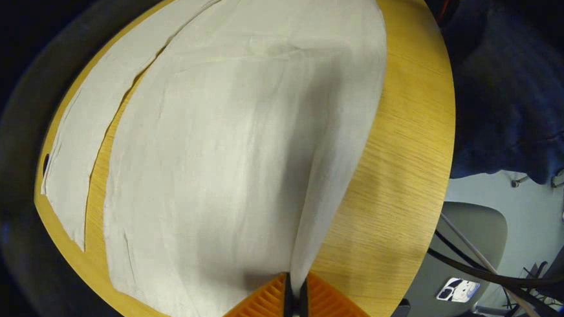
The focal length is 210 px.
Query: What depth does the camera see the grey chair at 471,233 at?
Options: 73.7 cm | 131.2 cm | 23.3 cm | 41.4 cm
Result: 41.4 cm
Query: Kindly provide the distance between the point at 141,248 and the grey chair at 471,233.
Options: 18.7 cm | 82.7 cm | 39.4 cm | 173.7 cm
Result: 82.7 cm
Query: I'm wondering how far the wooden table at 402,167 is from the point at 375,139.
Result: 3.6 cm
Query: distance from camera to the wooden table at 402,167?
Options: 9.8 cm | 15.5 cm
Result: 15.5 cm
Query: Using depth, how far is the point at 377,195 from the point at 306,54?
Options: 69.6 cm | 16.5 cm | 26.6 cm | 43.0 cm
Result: 16.5 cm
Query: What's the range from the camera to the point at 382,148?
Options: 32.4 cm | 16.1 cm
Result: 16.1 cm
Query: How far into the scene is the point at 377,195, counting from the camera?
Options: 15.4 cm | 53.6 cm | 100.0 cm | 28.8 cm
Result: 15.4 cm
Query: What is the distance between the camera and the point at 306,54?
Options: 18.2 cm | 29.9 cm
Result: 18.2 cm
